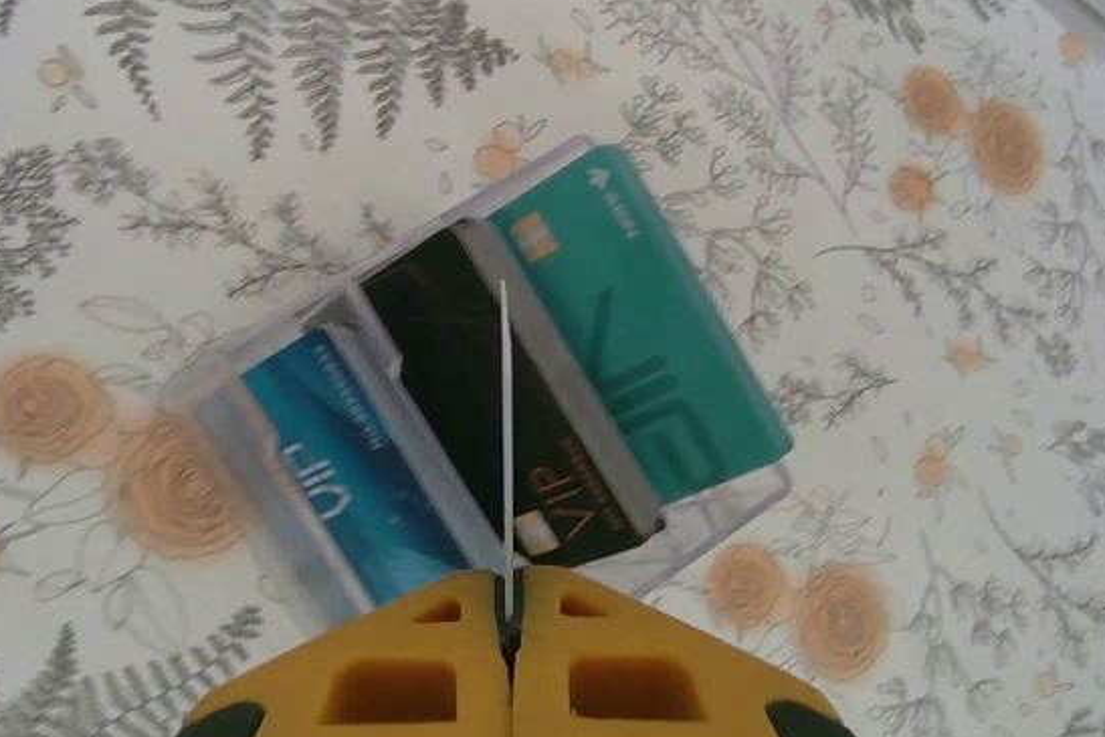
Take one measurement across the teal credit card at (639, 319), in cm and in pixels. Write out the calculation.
Physical span ~ 8.6 cm
Opposite edges: (552, 176), (736, 478)
Span in the image = sqrt((736 - 552)**2 + (478 - 176)**2) = 354 px
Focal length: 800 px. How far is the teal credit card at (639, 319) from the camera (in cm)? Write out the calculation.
Distance from the camera = focal length * physical span / span in the image = 800 * 8.6 / 354 = 19.4 cm
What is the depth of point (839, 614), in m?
0.273
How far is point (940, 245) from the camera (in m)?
0.307
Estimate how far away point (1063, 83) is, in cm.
34.0
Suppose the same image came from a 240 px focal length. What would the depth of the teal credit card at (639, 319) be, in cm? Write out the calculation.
Distance from the camera = focal length * physical span / span in the image = 240 * 8.6 / 354 = 5.8 cm
